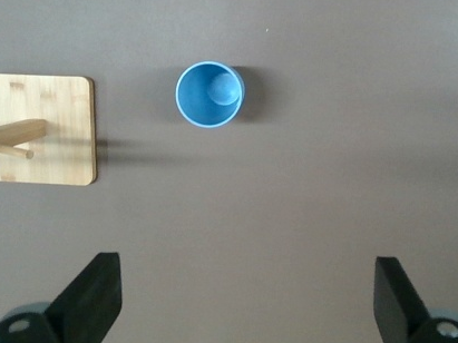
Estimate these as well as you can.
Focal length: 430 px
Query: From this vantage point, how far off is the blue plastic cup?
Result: roughly 61.2 centimeters
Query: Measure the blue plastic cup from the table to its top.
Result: roughly 7.7 centimeters
